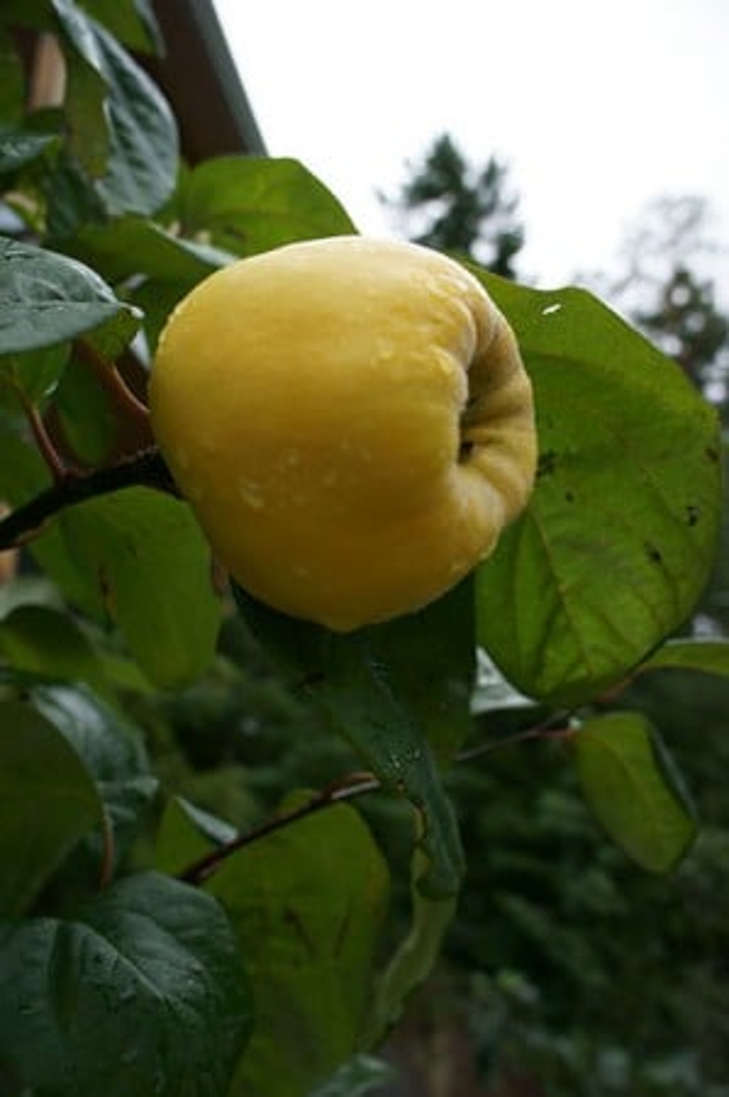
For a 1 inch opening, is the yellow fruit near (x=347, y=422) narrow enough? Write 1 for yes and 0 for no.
0
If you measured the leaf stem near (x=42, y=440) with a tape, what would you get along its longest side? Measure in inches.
At full length, the leaf stem near (x=42, y=440) measures close to 0.9 inches.
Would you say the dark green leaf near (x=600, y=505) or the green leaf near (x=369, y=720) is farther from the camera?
Comparing how far the dark green leaf near (x=600, y=505) and the green leaf near (x=369, y=720) are from the camera, the farther is the dark green leaf.
